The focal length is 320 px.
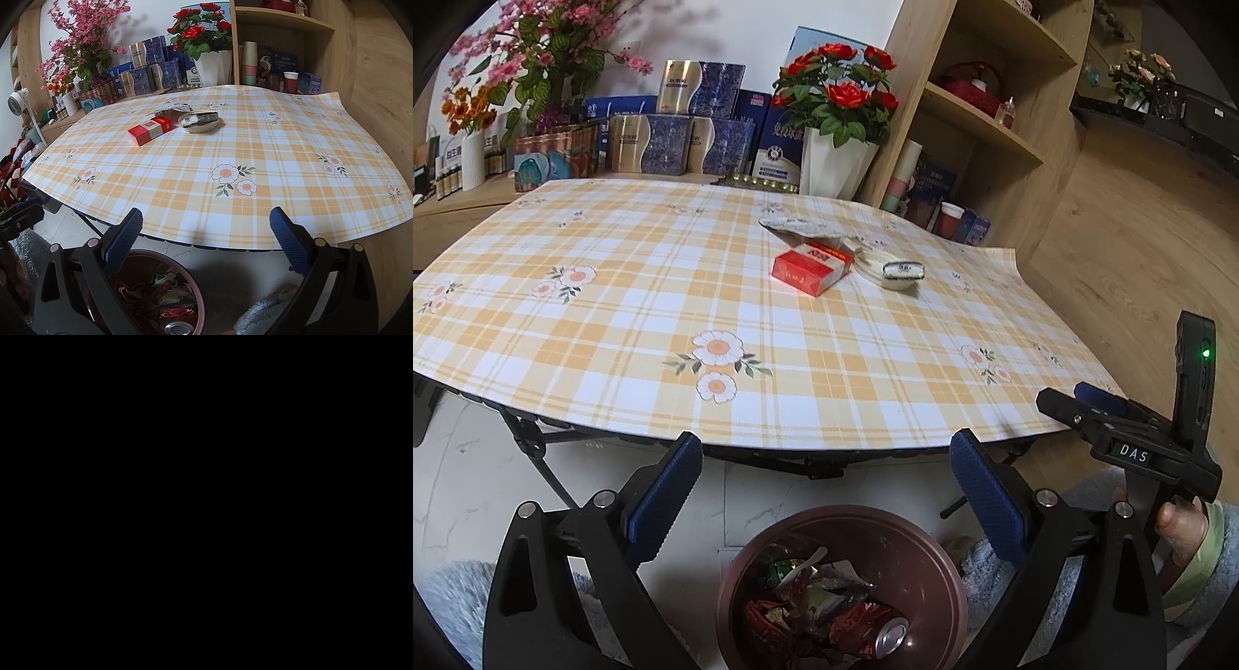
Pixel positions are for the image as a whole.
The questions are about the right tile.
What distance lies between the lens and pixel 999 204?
0.790 m

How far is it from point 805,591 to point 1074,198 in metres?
1.095

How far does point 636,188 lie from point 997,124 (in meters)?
0.796

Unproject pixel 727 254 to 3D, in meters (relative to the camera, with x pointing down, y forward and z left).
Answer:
(-0.100, 0.339, 0.109)

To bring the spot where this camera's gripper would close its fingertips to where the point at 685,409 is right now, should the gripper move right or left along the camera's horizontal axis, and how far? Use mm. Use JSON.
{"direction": "left", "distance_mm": 83}

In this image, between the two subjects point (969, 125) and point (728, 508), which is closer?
point (728, 508)

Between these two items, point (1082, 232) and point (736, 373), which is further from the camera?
point (1082, 232)

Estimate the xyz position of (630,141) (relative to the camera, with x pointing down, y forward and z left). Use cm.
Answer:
(-52.3, 58.7, 50.1)

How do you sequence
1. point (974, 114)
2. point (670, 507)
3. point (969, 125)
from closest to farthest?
point (670, 507) → point (974, 114) → point (969, 125)

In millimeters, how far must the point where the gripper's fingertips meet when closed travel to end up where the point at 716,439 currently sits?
75

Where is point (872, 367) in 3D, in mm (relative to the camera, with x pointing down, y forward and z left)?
(20, 261, -40)

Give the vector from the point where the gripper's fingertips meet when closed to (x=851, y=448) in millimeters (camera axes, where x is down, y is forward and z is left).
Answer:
(32, 62, -17)

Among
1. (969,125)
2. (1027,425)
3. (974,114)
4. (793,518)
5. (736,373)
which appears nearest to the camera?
(736,373)

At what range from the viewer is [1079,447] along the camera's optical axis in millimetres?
576

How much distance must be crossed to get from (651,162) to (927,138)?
2.738ft

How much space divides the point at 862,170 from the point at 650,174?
54.4 cm

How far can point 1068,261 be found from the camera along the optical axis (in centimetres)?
66.5

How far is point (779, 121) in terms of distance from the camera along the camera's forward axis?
715mm

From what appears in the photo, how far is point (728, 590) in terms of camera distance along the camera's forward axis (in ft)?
0.685

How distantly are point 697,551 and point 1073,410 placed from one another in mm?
625

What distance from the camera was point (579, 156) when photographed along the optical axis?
0.491m

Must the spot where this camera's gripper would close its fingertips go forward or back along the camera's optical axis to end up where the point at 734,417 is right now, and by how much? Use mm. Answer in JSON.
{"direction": "forward", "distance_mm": 54}

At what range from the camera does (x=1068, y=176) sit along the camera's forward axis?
620mm

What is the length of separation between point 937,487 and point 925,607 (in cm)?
51.1

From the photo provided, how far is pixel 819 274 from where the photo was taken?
1.025 feet

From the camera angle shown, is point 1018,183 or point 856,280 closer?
point 856,280

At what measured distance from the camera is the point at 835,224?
21.42 inches
